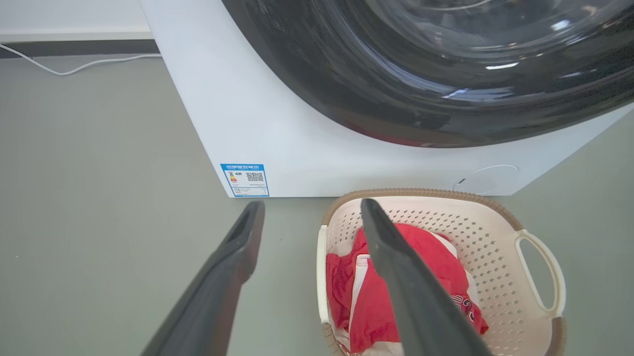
Query: Is the separation between the surface at (341, 39) and the camera under 270 mm?
Result: yep
Query: Tell me how far into the scene the surface at (392, 119) sits, measured from the camera. A rough figure will do.
Result: 264 mm
Query: Given the surface at (79, 113) and the dark baseboard seen at (74, 48), return the one farther from the camera.
Result: the dark baseboard seen at (74, 48)
Query: Give me the depth of the surface at (309, 77). A rough figure will do.
Result: 224 mm
Query: please estimate depth for the surface at (46, 215)
A rough figure will do.
Result: 464 mm
Query: Please report the distance between the lens and the surface at (407, 115). A rough figure will do.
Result: 261 mm
Query: Compute the depth of the surface at (424, 235) in camera coordinates. A rough figure will do.
Result: 410 mm
